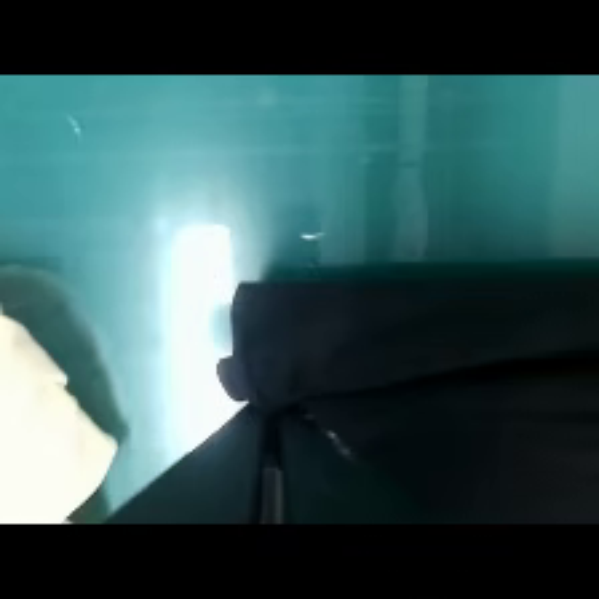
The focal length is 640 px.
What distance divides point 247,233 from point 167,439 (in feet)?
0.35

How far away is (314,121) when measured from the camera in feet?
0.97

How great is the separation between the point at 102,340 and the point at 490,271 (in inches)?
7.29

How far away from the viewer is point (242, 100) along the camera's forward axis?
11.74 inches

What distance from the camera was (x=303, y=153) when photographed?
298 millimetres

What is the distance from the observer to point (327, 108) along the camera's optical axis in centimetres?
29.7

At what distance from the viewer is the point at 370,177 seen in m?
0.30

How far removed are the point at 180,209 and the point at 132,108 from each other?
0.05m

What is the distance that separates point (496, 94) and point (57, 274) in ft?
0.72

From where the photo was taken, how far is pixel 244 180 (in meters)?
0.30

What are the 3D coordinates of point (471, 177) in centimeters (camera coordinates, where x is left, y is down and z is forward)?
(-8.8, -6.1, 29.4)

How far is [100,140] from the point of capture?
0.30 meters

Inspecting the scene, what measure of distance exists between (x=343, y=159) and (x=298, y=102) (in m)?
0.03

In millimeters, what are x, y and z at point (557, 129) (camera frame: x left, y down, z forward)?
(-127, -82, 292)

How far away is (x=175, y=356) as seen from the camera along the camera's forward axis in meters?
0.31

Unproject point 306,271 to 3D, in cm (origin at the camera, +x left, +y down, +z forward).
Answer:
(-1.3, -1.8, 30.2)

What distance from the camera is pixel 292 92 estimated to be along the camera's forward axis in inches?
11.67
